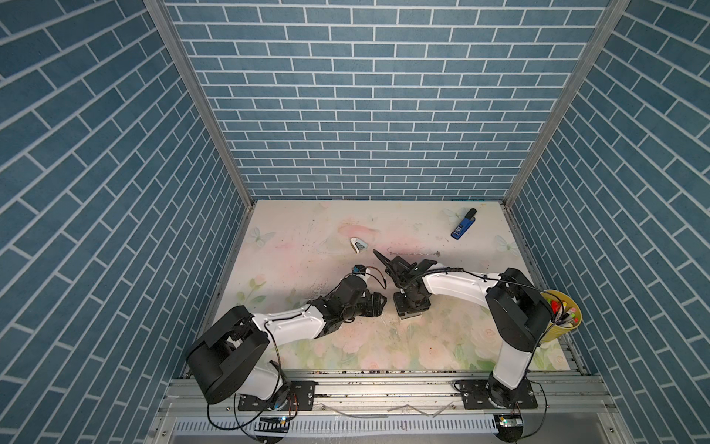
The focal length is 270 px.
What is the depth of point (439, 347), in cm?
84.3
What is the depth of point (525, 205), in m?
1.17
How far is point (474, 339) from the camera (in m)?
0.86
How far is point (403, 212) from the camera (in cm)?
121.0
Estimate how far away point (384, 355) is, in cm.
82.7
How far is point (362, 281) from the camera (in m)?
0.72
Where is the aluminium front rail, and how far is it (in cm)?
(432, 392), 76.8 cm
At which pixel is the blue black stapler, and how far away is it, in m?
(460, 230), 1.103 m
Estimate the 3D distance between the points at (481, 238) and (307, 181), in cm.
77.3
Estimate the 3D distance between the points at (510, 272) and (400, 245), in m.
0.58
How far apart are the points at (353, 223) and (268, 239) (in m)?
0.35
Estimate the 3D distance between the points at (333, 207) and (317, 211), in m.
0.07
